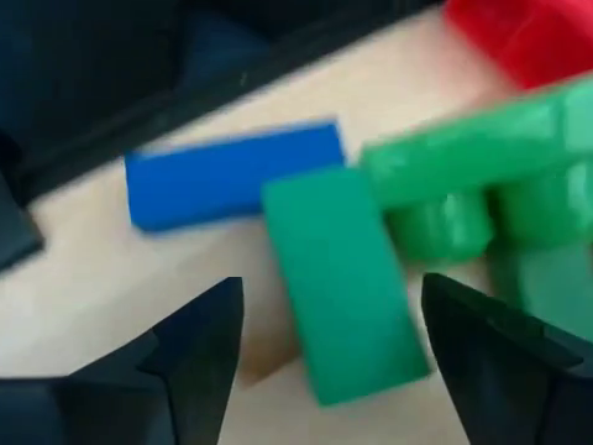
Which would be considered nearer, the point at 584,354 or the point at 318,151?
the point at 584,354

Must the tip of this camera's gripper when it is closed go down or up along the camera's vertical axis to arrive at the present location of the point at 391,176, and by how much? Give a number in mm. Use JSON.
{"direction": "up", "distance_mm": 32}

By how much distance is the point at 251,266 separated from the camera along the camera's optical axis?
135mm

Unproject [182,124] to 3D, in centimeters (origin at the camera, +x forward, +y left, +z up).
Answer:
(15.2, 4.4, 3.7)

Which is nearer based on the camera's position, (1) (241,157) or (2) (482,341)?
(2) (482,341)

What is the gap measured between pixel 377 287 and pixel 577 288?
0.065 metres

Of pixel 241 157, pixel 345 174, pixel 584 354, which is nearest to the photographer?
pixel 584 354

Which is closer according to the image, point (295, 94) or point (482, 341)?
point (482, 341)

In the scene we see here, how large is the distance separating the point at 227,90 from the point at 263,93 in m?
0.014

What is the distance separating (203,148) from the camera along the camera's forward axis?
0.133 metres

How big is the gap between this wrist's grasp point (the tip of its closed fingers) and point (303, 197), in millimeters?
27

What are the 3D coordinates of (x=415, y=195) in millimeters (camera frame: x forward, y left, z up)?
(109, -32, 7)

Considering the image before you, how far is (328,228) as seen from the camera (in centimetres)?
10.8

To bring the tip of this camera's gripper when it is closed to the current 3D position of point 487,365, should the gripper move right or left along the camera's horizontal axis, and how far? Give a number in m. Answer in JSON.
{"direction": "right", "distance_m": 0.026}

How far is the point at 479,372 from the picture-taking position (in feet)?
0.247

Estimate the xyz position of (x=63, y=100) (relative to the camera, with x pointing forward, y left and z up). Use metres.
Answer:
(0.154, 0.091, 0.048)

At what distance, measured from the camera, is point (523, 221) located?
110 millimetres

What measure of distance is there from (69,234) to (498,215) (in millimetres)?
140

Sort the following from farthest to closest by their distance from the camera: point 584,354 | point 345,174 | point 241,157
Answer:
point 241,157
point 345,174
point 584,354

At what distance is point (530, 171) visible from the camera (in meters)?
0.101

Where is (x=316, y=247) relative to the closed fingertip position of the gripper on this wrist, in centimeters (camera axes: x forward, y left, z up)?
(-0.3, 0.3, 1.2)

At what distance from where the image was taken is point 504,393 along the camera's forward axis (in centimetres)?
6.8

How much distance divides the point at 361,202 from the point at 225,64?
8.9cm

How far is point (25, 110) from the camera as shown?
154 mm

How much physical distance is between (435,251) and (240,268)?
6.2cm

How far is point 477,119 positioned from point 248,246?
0.261 ft

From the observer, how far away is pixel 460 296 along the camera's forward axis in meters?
0.091
